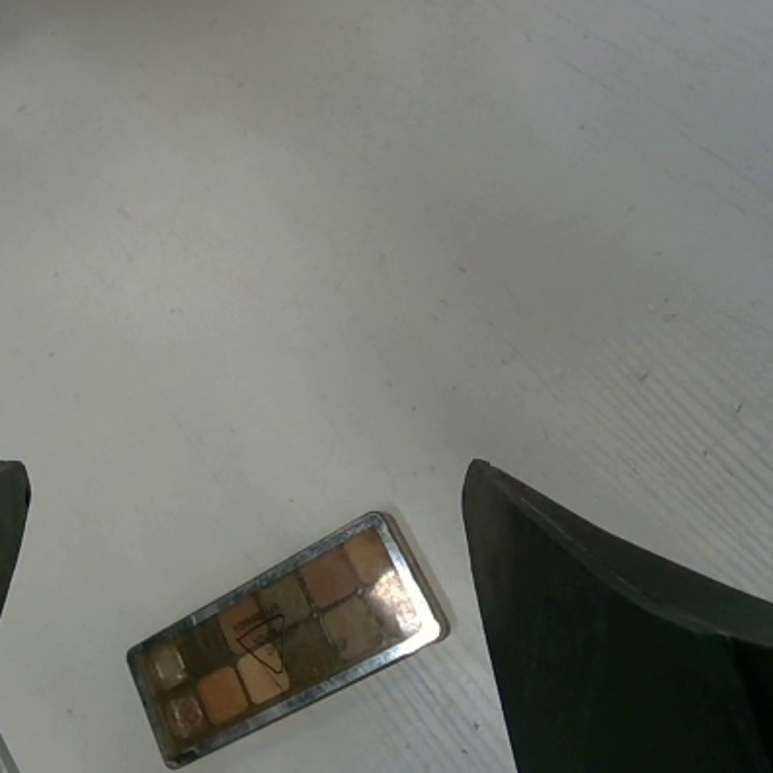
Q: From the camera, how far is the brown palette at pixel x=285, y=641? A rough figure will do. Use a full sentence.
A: The distance between the lens and the brown palette at pixel x=285, y=641 is 12 inches.
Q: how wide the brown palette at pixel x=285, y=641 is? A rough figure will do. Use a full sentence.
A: The brown palette at pixel x=285, y=641 is approximately 2 inches in width.
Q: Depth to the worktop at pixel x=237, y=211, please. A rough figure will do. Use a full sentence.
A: The picture puts the worktop at pixel x=237, y=211 at a depth of 14 inches.
